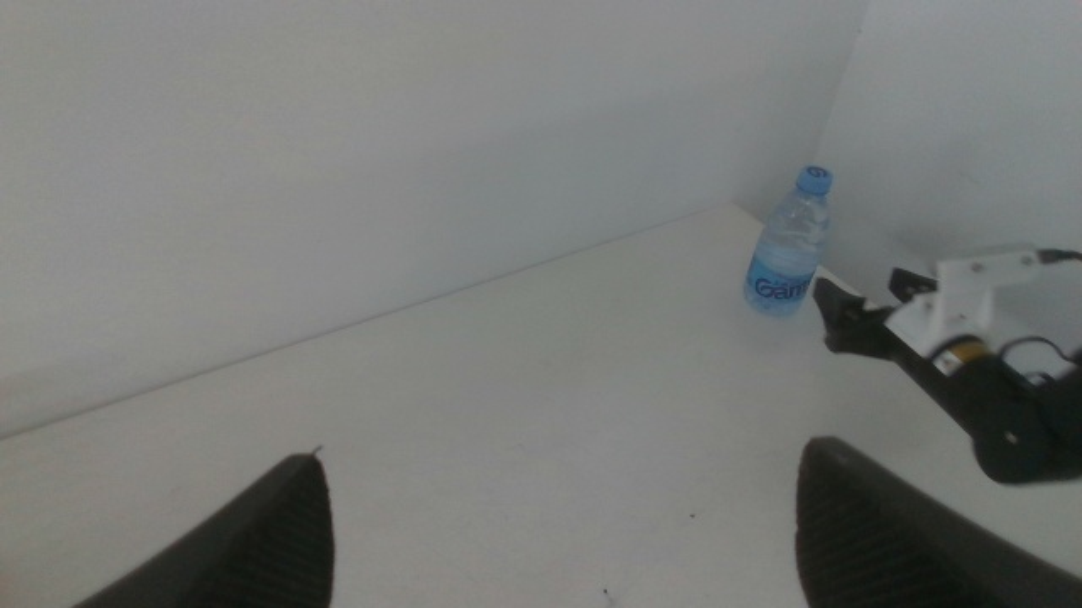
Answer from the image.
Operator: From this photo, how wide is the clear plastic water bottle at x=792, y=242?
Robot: 2.4 in.
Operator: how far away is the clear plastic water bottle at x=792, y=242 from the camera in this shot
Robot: 29.9 in.
